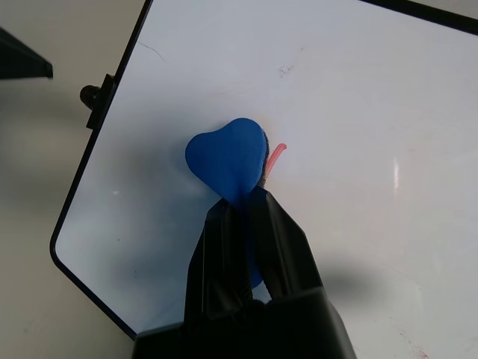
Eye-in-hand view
The blue eraser at (225,156): how wide (m)? No need to be exact.
0.03m
Report the depth value at the blue eraser at (225,156). Report lengths in m. No need to be exact.
0.13m
